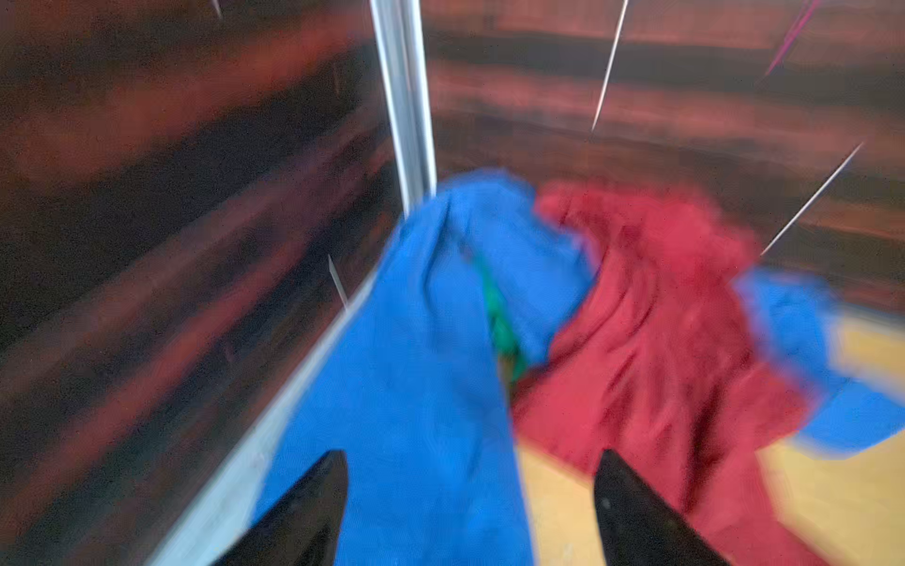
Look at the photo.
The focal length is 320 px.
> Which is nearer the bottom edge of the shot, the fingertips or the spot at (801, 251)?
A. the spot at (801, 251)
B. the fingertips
B. the fingertips
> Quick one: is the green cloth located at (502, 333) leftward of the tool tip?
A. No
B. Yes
A. No
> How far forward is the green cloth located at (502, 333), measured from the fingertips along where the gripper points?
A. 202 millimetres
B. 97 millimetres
A. 202 millimetres
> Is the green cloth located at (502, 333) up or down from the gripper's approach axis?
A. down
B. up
A. down
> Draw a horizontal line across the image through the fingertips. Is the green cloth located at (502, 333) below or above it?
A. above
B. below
A. above
